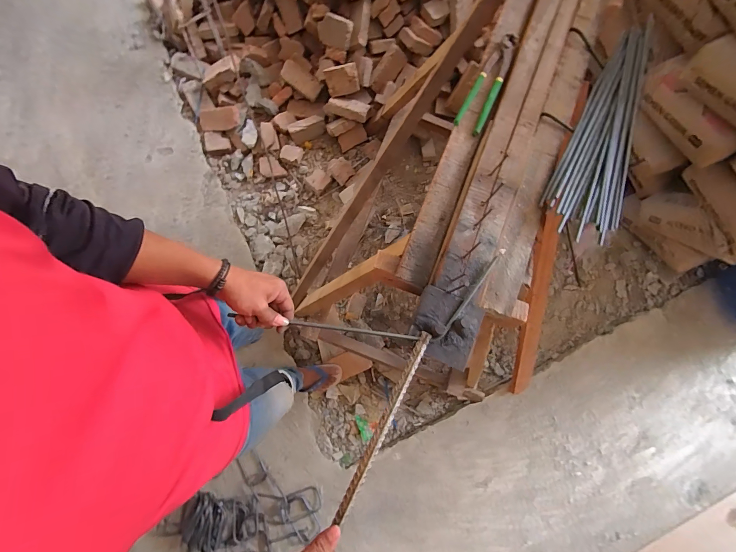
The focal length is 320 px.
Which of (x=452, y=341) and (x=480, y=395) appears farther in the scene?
(x=480, y=395)

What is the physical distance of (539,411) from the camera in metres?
1.22

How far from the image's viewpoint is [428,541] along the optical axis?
3.693ft

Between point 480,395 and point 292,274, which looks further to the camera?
point 292,274

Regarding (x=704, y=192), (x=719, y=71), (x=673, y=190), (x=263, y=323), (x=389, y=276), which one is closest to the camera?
(x=263, y=323)

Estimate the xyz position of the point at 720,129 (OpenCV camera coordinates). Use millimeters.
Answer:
(1089, -451, 984)

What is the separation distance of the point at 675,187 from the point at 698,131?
251mm

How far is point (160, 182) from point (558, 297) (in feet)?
5.90

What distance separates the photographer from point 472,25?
2.361 ft

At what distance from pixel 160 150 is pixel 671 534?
2466 millimetres

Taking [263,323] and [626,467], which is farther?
[626,467]

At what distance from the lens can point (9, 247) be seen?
7.51 inches

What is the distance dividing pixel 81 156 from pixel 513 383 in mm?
2012

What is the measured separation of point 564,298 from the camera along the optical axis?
137.1 cm

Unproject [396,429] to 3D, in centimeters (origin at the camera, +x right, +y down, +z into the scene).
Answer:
(11.0, 59.3, 123.4)

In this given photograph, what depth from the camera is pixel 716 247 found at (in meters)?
1.12

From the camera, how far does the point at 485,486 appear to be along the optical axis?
116.1 centimetres

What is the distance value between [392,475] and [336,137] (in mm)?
1424

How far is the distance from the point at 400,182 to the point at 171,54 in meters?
1.27

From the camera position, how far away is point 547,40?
1.981 feet

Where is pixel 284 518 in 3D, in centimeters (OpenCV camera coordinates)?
(-29.5, 86.2, 113.2)

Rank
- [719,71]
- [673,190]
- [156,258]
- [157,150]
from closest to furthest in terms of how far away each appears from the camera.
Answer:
[156,258] < [719,71] < [673,190] < [157,150]

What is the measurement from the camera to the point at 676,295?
130.5 cm
